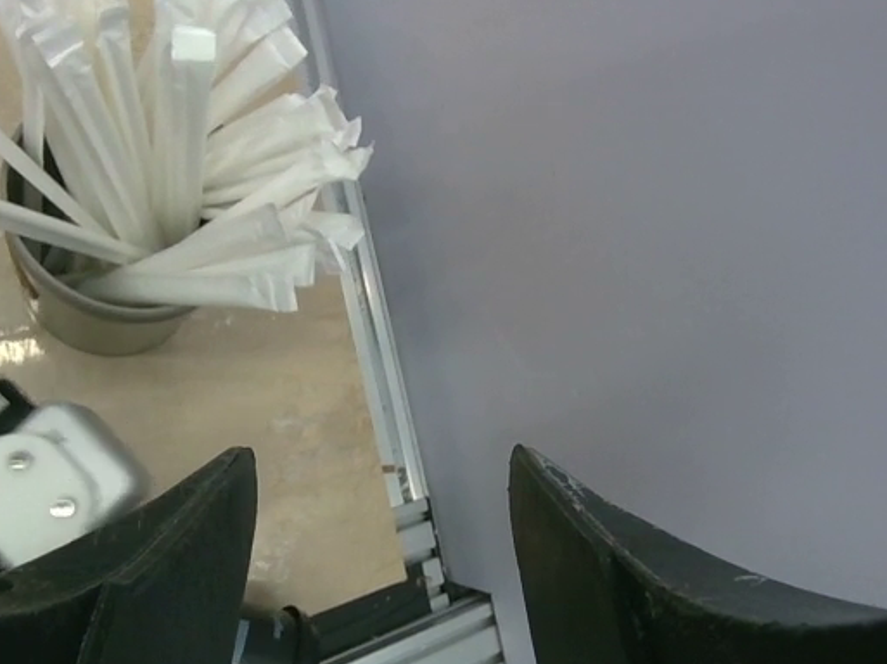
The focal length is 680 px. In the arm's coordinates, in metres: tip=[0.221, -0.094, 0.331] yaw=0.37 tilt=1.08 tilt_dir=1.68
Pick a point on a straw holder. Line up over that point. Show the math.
Straw holder: at (99, 308)
Spot straight below the gripper: (174, 471)
Gap right in the image ≈ -0.054 m
Gap up in the image ≈ 0.068 m
Image right, in the arm's axes = (cos(yaw), sin(yaw)) = (cos(0.37), sin(0.37)) = (0.932, 0.362)
Image up, in the arm's axes = (-sin(yaw), cos(yaw)) = (-0.362, 0.932)
Move = gap right * image right + gap up * image up = -0.054 * (0.932, 0.362) + 0.068 * (-0.362, 0.932) = (-0.075, 0.044) m
New position = tip + move = (0.221, -0.094) + (-0.075, 0.044) = (0.146, -0.050) m
Distance to move = sqrt((-0.075)^2 + 0.044^2) = 0.087 m
Lined up already (within 0.02 m)? 0.087 >= 0.02, so no
